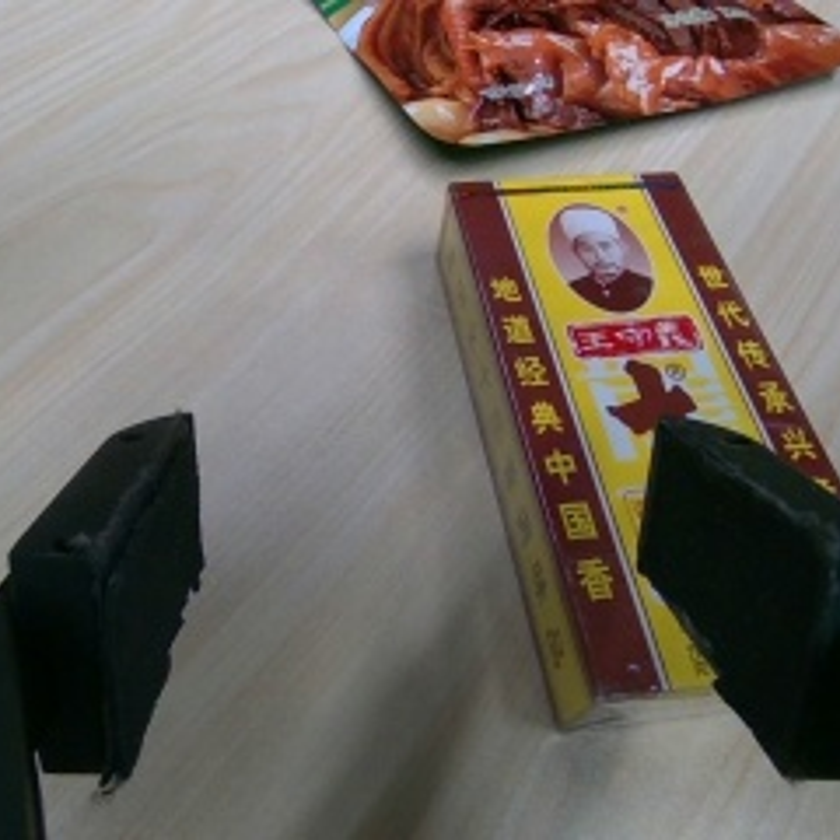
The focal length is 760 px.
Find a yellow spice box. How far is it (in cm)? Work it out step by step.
Position in the image: (621, 439)
Opposite edges: (487, 462), (785, 385)
Apparent span = √((785 - 487)² + (462 - 385)²) = 308 px
Actual span ≈ 6.1 cm
Depth = focal length · actual span / apparent span = 760 · 6.1 / 308 = 15.1 cm
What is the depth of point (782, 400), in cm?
14.9
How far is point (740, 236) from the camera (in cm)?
21.0
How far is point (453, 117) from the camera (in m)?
0.22
